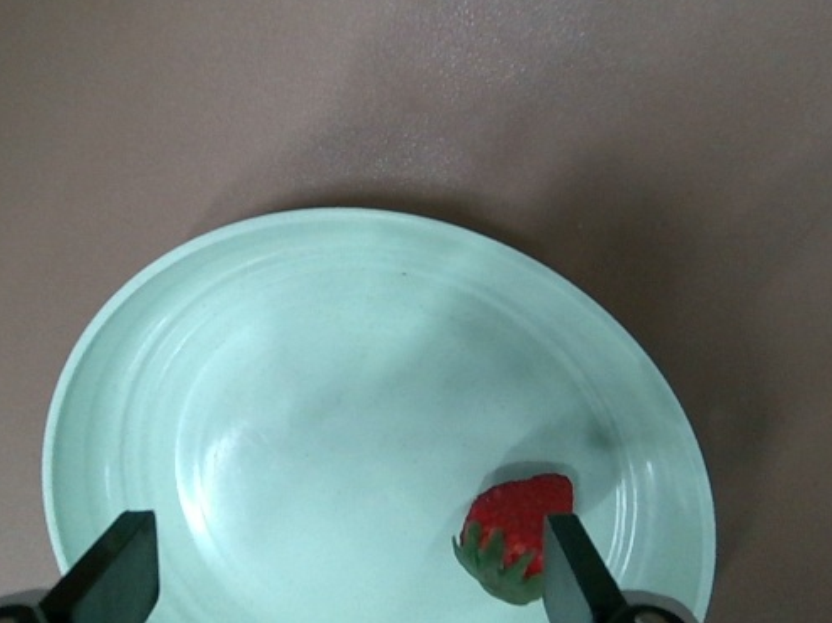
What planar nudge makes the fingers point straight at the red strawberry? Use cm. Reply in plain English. 4.0 centimetres to the right and 1.6 centimetres down to line up with the red strawberry.
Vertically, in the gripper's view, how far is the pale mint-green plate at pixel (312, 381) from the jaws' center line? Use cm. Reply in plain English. 2.8 centimetres up in the wrist view.
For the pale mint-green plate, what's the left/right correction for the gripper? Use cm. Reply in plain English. Probably 1.5 centimetres to the left.
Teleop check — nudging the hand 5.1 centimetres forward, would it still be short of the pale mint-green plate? No
